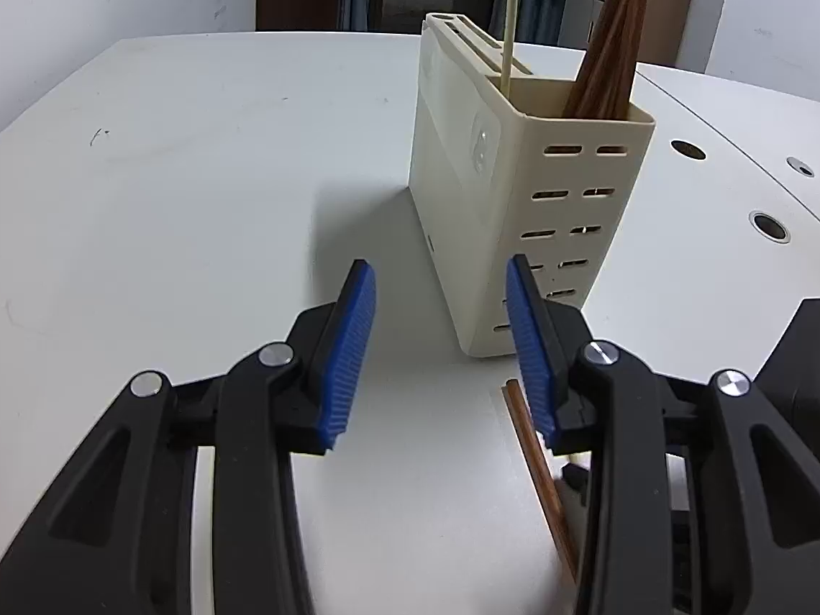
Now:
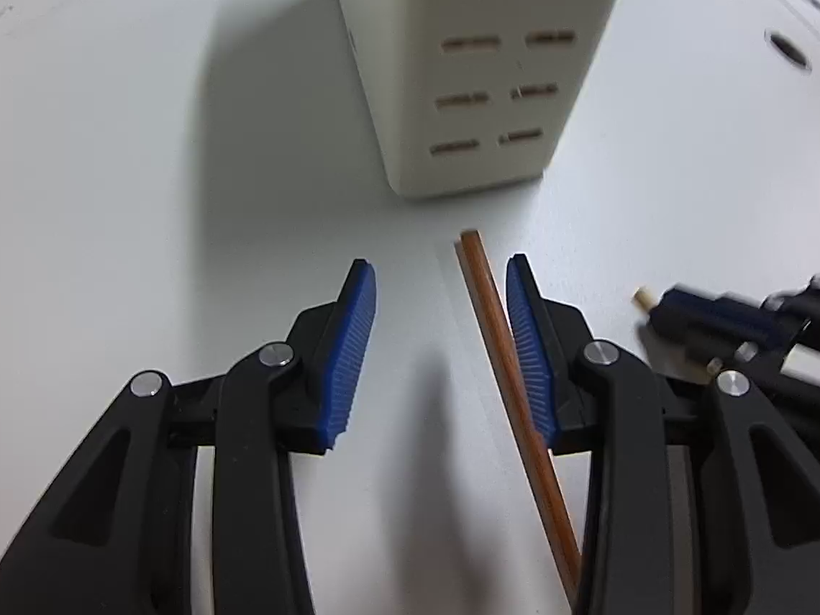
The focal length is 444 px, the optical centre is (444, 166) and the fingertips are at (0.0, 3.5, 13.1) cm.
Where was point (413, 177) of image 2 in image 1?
[479, 344]
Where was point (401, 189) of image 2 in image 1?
[470, 351]
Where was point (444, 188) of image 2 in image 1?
[500, 351]
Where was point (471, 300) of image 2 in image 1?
[513, 425]
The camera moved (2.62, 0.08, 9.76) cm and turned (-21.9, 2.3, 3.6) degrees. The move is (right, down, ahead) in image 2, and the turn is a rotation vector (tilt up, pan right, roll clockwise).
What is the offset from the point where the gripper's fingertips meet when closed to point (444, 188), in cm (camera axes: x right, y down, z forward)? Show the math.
Match in image 1: (500, 351)
Lens distortion: too large to triangulate
Depth by eye ≈ 18.4 cm
Right of the camera = (x - centre x) * depth / focal length = (444 - 444) * 18.4 / 444 = 0.0 cm
Down from the camera = (y - centre y) * depth / focal length = (188 - 166) * 18.4 / 444 = 0.9 cm
From the fingertips = (right, down, depth) - fingertips = (0.0, 0.9, 18.4) - (0.0, 3.5, 13.1) = (0.0, -2.6, 5.3) cm
Between the fingers? no
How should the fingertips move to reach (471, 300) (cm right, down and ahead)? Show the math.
Match in image 1: (513, 425)
Lens distortion: too large to triangulate
Depth by eye ≈ 16.6 cm
Right of the camera ≈ 1.0 cm
Down from the camera ≈ 5.2 cm
From the fingertips = (right, down, depth) - fingertips = (1.0, 5.2, 16.6) - (0.0, 3.5, 13.1) = (1.0, 1.7, 3.5) cm
Between the fingers? no
